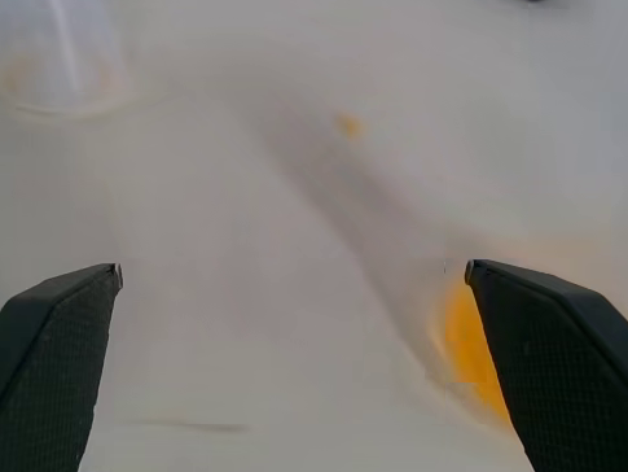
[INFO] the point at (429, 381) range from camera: 10.2 in.
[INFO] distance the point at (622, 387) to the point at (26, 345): 2.9 in.
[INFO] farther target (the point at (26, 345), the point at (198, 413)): The point at (198, 413).
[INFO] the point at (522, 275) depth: 3.6 in.
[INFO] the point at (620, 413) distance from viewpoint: 2.5 in.
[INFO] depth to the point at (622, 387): 2.5 in.
